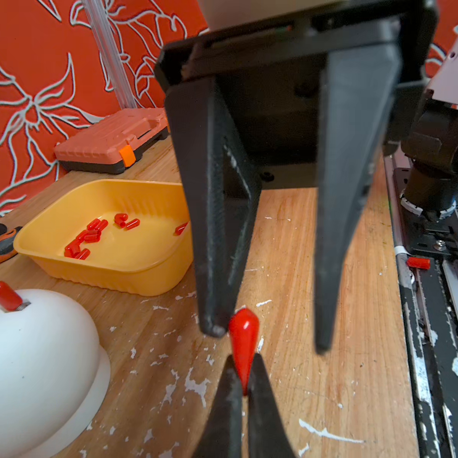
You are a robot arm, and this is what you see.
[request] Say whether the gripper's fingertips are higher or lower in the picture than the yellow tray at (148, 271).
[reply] lower
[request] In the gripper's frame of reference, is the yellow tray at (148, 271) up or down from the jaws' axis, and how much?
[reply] down by 0.087 m
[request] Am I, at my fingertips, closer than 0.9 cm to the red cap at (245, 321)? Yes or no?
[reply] no
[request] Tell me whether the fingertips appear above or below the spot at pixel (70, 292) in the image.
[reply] below
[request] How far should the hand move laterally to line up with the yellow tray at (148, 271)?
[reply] left by 0.105 m
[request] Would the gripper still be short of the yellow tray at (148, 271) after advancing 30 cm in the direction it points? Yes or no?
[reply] no
